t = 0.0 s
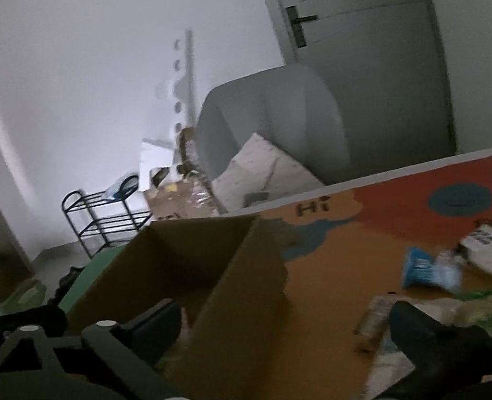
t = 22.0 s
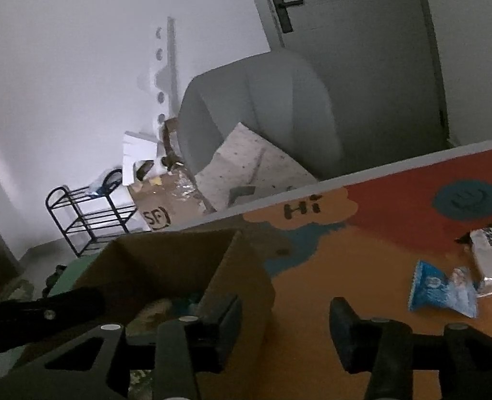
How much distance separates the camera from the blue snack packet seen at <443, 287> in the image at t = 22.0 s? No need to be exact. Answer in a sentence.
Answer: That's 24 cm.
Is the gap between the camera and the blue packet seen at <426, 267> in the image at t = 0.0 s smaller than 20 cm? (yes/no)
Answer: no
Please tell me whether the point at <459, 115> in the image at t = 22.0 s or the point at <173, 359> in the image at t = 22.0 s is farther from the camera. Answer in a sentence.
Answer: That would be the point at <459, 115> in the image at t = 22.0 s.
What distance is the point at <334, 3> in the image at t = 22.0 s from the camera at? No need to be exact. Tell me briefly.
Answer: Somewhere near 157 cm.
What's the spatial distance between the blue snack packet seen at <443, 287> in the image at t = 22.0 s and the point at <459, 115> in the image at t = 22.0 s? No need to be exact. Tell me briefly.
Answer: Best guess: 171 cm.
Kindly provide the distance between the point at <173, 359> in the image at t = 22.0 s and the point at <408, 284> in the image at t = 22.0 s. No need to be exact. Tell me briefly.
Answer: Close to 28 cm.
